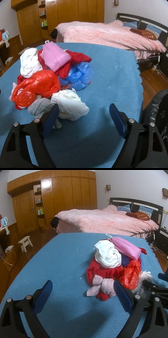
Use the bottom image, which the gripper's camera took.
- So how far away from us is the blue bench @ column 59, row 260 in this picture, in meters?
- Maybe 0.281m.
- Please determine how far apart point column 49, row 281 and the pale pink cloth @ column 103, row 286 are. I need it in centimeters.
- About 10.4cm apart.
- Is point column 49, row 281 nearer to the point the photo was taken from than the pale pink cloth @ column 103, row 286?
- yes
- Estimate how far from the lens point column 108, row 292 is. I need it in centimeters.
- Around 14.5cm.
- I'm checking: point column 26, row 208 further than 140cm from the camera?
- yes
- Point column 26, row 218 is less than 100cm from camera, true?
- no
